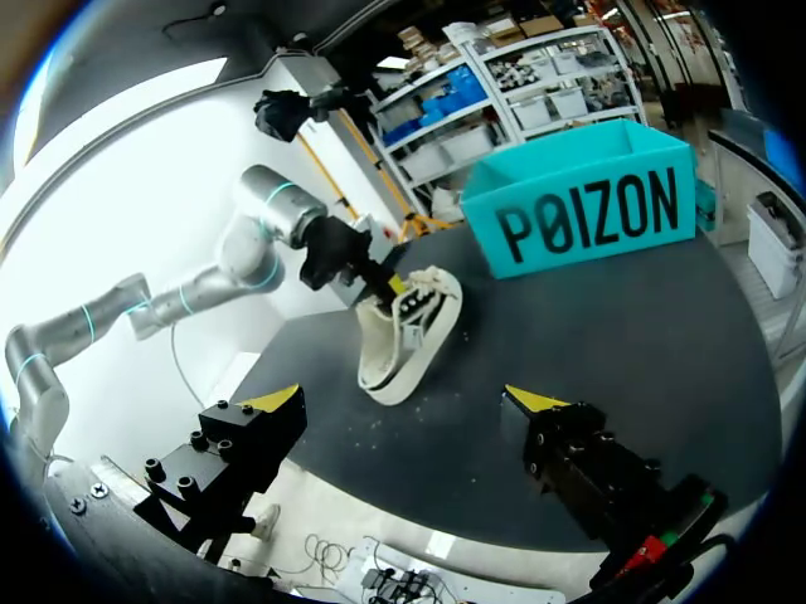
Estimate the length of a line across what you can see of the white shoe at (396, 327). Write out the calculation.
Physical size ≈ 13.7 cm
Endpoints: (359, 304), (436, 351)
Apparent size = √((436 − 359)² + (351 − 304)²) = 90 px
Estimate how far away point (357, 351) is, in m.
0.52
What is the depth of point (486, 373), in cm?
32.0
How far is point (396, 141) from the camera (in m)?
2.20
